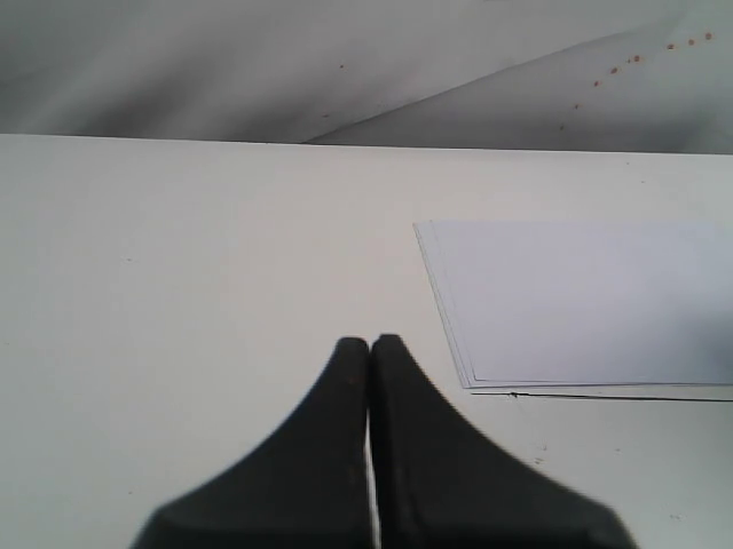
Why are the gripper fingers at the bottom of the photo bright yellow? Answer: They're black, not yellow.
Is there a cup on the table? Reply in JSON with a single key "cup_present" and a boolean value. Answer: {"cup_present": false}
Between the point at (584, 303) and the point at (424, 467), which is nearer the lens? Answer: The point at (424, 467)
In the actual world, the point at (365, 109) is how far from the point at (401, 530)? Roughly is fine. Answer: 73 centimetres
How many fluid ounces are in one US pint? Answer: 16 fluid ounces
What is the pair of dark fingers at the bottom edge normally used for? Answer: They are normally used for gripping and picking up objects.
